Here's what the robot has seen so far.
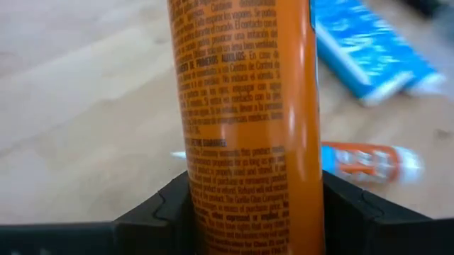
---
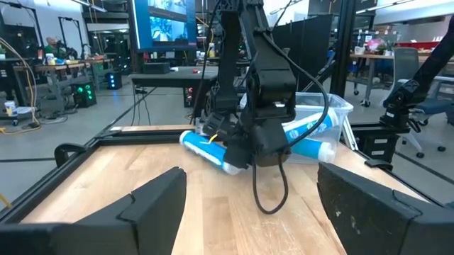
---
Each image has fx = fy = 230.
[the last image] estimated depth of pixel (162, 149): 638 mm
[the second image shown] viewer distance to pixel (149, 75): 1134 mm
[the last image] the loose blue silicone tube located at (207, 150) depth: 521 mm
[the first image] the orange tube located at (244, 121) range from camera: 62 mm
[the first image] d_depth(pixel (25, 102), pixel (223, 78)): 193 mm
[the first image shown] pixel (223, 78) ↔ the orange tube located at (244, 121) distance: 13 mm
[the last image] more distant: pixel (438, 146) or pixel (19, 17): Pixel (19, 17)
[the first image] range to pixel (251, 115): 62 mm
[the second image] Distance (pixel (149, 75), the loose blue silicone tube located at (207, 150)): 769 mm
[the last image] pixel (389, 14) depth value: 4138 mm
